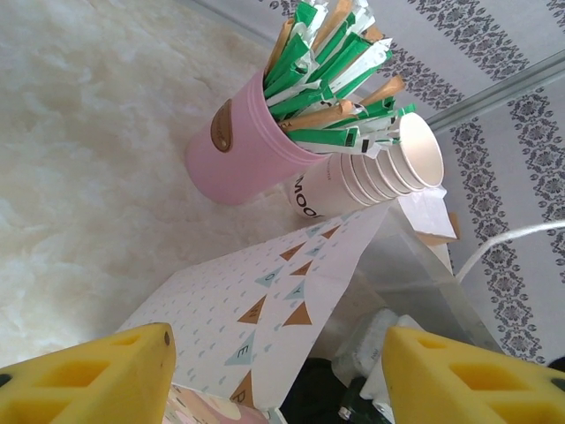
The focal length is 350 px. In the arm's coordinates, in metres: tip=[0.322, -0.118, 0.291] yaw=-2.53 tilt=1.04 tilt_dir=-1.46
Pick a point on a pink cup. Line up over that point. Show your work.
Pink cup: pixel (240, 155)
Spot straight below the gripper: (69, 353)
Offset right in the image ≈ 0.094 m
Offset up in the image ≈ 0.182 m
Image right, in the arm's axes = (cos(yaw), sin(yaw)) = (cos(-2.53), sin(-2.53)) = (-0.819, -0.574)
Image up, in the arm's axes = (-sin(yaw), cos(yaw)) = (0.574, -0.819)
Move = offset right × image right + offset up × image up = 0.094 × (-0.819, -0.574) + 0.182 × (0.574, -0.819) = (0.027, -0.203) m
Target = tip + move = (0.322, -0.118) + (0.027, -0.203) = (0.349, -0.321) m
Length of the move = √(0.027² + (-0.203)²) = 0.205 m
Lined up already (within 0.02 m)? 0.205 ≥ 0.02, so no
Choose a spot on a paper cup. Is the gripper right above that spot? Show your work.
Paper cup: pixel (320, 193)
Spot straight below the gripper: (69, 353)
Offset right in the image ≈ 0.237 m
Offset up in the image ≈ 0.197 m
Image right, in the arm's axes = (cos(yaw), sin(yaw)) = (cos(-2.53), sin(-2.53)) = (-0.819, -0.574)
Image up, in the arm's axes = (-sin(yaw), cos(yaw)) = (0.574, -0.819)
Move = offset right × image right + offset up × image up = 0.237 × (-0.819, -0.574) + 0.197 × (0.574, -0.819) = (-0.081, -0.297) m
Target = tip + move = (0.322, -0.118) + (-0.081, -0.297) = (0.241, -0.415) m
Length of the move = √((-0.081)² + (-0.297)²) = 0.308 m
Lined up (within 0.02 m)? 0.308 ≥ 0.02, so no
